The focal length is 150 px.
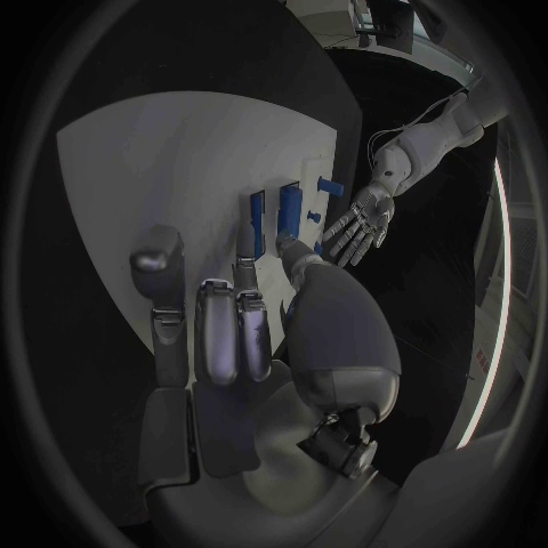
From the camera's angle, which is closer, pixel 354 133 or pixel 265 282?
pixel 265 282

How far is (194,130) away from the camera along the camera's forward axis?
83 mm

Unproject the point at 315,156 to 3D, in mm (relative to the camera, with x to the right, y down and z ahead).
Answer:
(79, -163, 232)

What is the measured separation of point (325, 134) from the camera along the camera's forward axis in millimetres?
239

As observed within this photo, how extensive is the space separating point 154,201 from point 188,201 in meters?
0.026

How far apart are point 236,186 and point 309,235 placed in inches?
8.34

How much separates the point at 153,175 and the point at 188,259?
60 mm

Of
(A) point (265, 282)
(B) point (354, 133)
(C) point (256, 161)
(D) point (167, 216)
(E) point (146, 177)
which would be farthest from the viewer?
(B) point (354, 133)

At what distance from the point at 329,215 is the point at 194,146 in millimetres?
392

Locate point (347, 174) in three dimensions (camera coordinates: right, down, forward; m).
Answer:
(0.276, -0.285, 0.465)

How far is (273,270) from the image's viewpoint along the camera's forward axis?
233 mm

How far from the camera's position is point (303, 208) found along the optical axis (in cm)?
23.8

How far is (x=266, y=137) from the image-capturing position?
0.451 feet

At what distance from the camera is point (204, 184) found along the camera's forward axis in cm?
10.6

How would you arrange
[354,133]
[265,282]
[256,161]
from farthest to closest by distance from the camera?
[354,133] → [265,282] → [256,161]

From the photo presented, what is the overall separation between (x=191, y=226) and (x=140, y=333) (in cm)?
8.3

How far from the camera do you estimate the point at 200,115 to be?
8.1 cm

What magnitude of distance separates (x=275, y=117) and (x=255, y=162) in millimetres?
54

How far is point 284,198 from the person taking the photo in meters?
0.153

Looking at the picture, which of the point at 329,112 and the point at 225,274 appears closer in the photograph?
the point at 225,274

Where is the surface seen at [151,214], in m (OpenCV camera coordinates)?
(-0.079, -0.032, 0.080)

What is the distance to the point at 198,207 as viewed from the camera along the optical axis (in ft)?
0.356

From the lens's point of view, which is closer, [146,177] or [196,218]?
[146,177]
